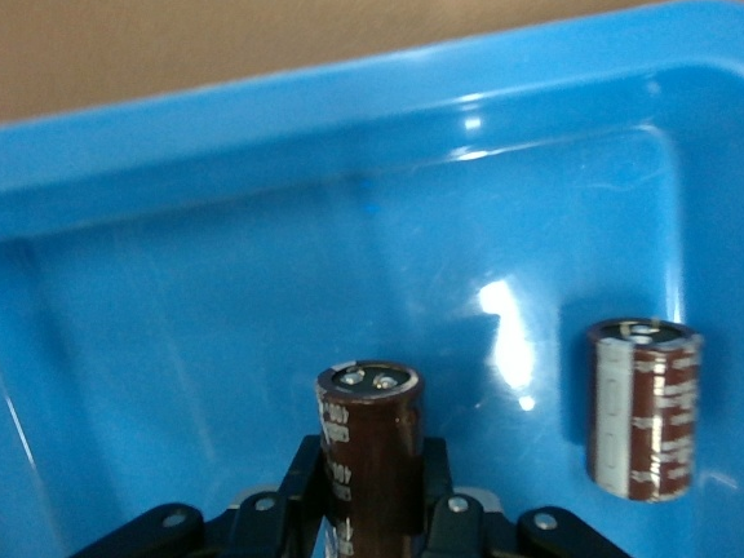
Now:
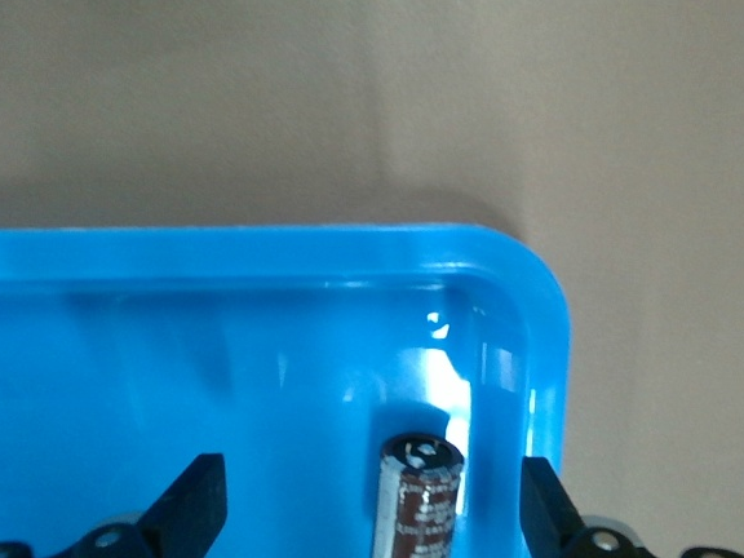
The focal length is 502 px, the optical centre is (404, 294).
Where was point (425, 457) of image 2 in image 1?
[648, 335]
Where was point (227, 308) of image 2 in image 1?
[380, 195]
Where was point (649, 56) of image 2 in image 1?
out of view
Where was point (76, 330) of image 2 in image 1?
[213, 249]
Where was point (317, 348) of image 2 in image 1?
[489, 228]
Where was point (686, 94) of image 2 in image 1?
out of view
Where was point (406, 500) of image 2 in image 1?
[641, 384]
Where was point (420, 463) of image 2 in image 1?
[646, 339]
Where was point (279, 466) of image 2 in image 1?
[460, 384]
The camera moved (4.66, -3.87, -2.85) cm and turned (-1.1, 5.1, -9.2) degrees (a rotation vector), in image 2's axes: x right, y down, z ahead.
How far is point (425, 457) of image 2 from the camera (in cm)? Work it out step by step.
In image 1: (648, 335)
Lens distortion: small
Without the rotation = (648, 335) rotated by (1.1, -5.1, 9.2) degrees = (586, 357)
Parallax in x = 586 - 425 = 161 px
Pixels from centre = 586 - 404 = 182 px
Depth = (focal length × move right - pixels from centre × move ahead) / parallax = (502 × 4.66 - 182 × (-2.85)) / 161 = (2339.32 - (-518.7)) / 161 = 2858.02 / 161 = 17.8 cm
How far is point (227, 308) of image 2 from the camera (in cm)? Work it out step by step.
In image 1: (380, 195)
Lens distortion: small
Without the rotation = (380, 195) rotated by (1.1, -5.1, 9.2) degrees = (352, 178)
Parallax in y = 178 - 308 = -130 px
Pixels from centre = 178 - 294 = -116 px
Depth = (focal length × move down - pixels from centre × move ahead) / parallax = (502 × (-3.87) - (-116) × (-2.85)) / (-130) = (-1942.74 - 330.6) / (-130) = -2273.34 / (-130) = 17.5 cm
